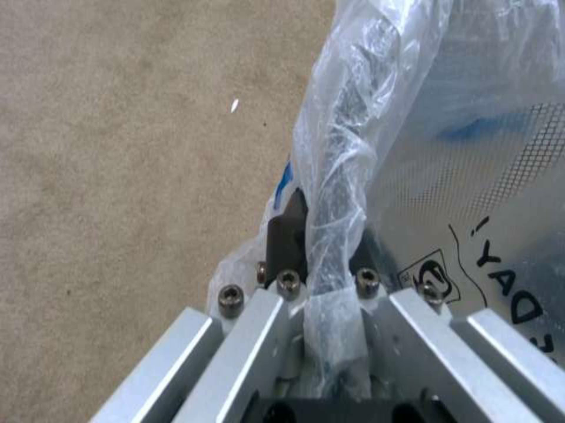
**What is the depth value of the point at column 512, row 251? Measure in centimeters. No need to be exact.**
Its depth is about 20 cm.

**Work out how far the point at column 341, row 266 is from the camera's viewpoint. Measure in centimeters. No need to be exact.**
The depth is 10 cm.

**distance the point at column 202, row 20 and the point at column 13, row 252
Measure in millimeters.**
I get 447 mm.

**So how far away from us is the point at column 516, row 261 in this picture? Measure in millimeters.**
Estimated at 203 mm.

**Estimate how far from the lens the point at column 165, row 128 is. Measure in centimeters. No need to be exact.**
Estimated at 50 cm.

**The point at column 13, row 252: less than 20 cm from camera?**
no

